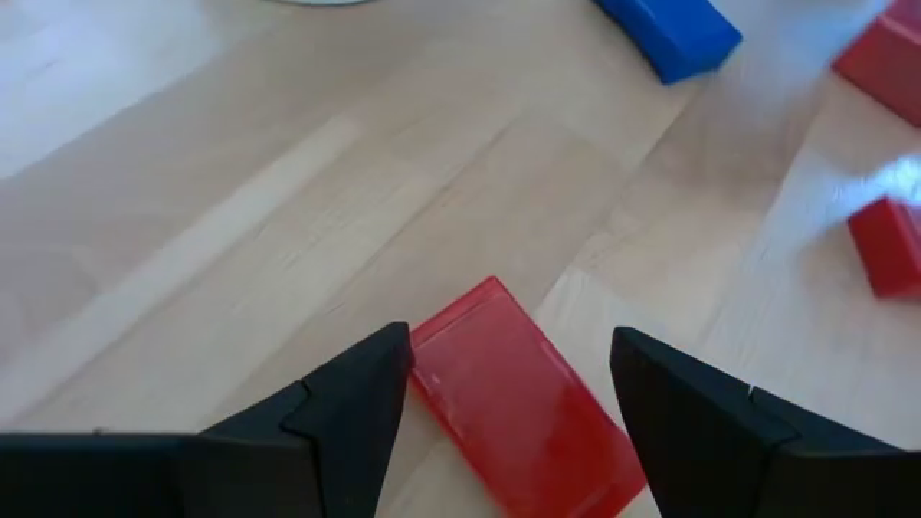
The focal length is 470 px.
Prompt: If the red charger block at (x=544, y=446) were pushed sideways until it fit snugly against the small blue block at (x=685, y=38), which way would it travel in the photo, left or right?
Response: right

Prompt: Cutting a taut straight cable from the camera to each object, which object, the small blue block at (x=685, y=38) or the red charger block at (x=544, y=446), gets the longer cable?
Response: the small blue block

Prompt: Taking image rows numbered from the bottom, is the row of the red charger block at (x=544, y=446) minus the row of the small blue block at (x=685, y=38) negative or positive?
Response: negative

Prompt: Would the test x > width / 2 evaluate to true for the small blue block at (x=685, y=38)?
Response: yes

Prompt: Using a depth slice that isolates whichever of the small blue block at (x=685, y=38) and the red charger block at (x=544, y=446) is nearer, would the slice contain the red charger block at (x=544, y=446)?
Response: yes

